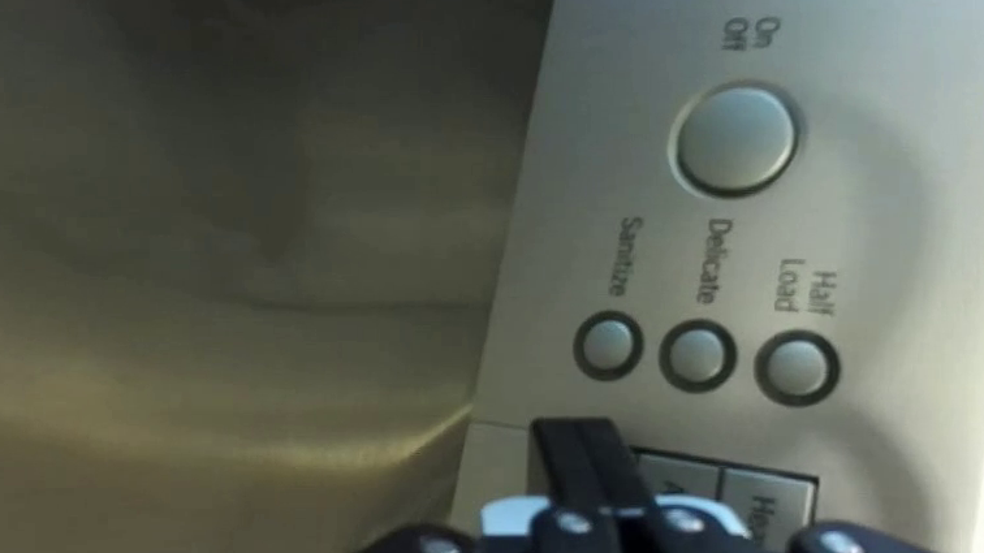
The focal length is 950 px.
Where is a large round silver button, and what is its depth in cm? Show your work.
Pixel: (736, 139)
Opposite edges: (676, 139), (797, 139)
Apparent size = 797 - 676 = 121 px
Real size ≈ 2.1 cm
Distance = focal length * real size / apparent size = 950 * 2.1 / 121 = 16.5 cm
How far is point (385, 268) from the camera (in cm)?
23.8
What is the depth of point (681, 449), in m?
0.172
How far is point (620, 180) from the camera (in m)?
0.188
